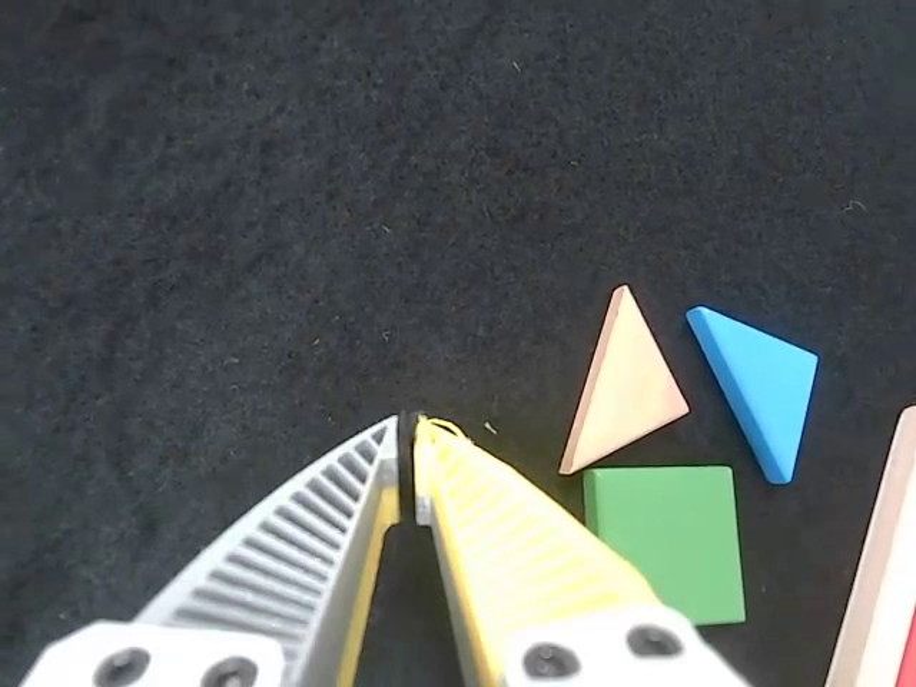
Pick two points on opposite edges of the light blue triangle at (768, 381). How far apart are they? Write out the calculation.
True span ~ 2.5 cm
Endpoints: (727, 402), (818, 356)
Apparent span = sqrt((818 - 727)**2 + (402 - 356)**2) = 102 px
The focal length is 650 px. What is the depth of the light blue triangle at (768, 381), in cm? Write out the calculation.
Depth = focal length * true span / apparent span = 650 * 2.5 / 102 = 15.9 cm
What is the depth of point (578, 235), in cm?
16.9
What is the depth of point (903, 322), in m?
0.178
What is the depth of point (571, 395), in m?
0.161
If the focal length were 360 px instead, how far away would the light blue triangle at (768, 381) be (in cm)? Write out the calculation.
Depth = focal length * true span / apparent span = 360 * 2.5 / 102 = 8.8 cm
